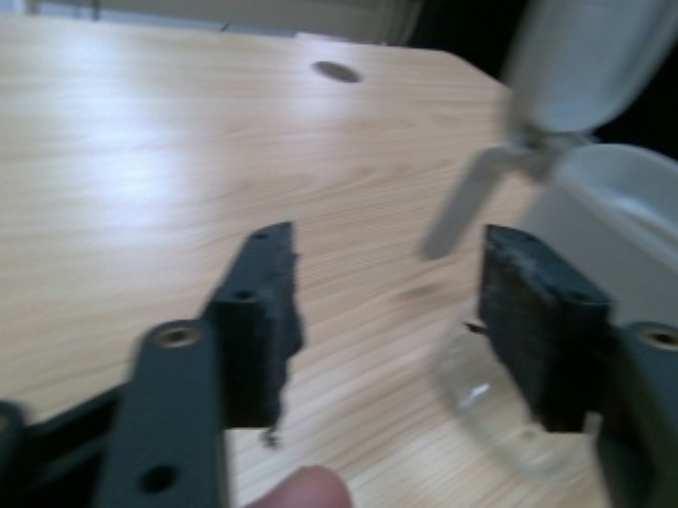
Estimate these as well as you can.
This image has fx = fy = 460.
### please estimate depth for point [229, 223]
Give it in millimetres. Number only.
238

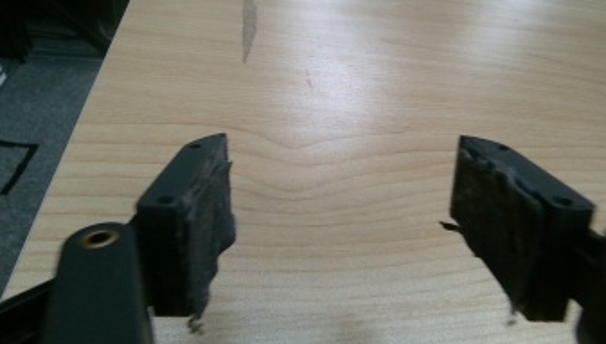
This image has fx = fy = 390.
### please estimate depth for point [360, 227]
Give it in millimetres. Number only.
151

